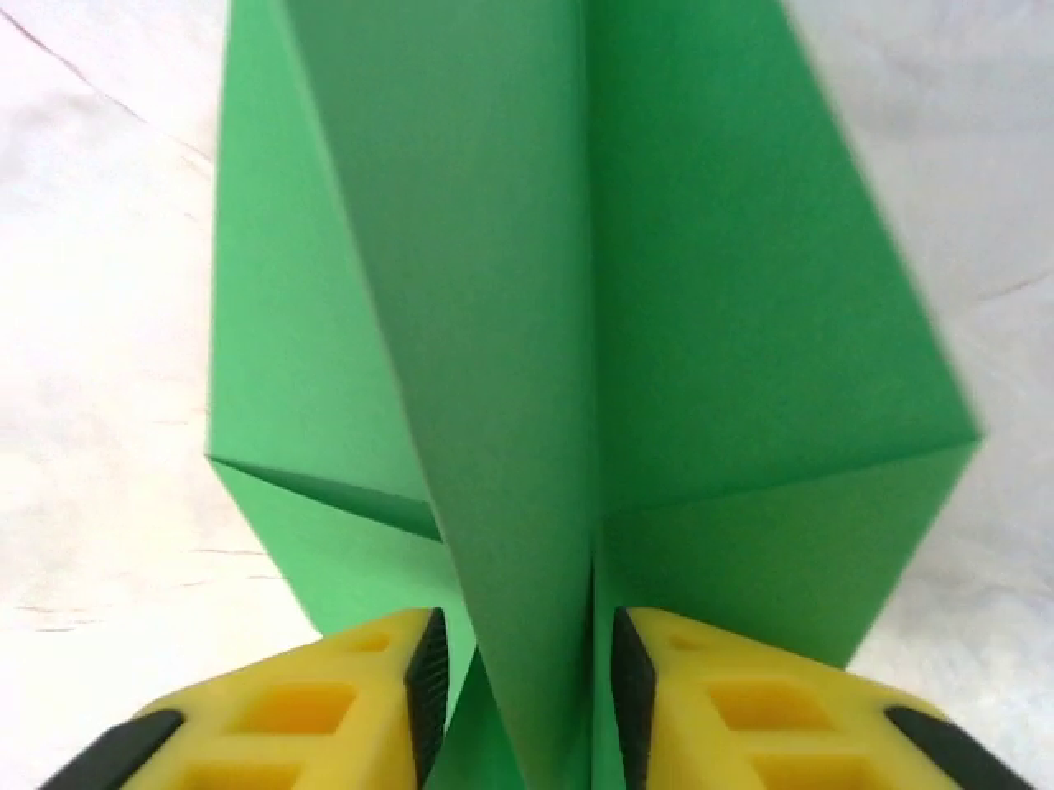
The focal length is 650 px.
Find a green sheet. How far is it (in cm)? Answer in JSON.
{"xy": [572, 390], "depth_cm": 8.7}
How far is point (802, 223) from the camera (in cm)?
8.8
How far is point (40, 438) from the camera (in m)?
0.129
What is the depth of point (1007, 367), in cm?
9.1
